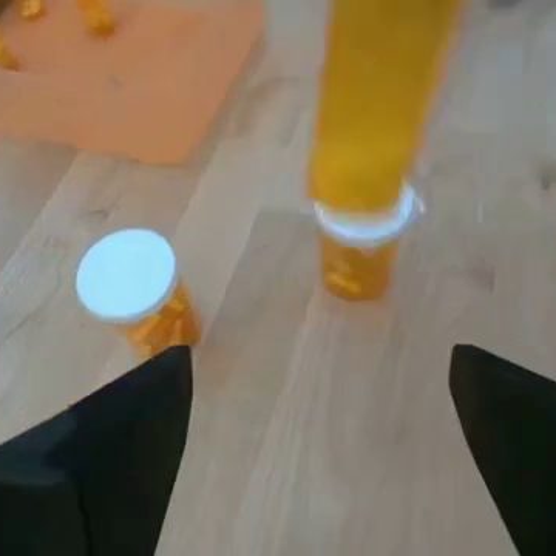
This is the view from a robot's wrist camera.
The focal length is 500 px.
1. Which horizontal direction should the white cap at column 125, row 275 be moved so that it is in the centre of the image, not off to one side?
right
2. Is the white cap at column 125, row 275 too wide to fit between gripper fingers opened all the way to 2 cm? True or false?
true
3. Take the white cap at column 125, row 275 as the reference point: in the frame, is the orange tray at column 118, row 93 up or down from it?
up
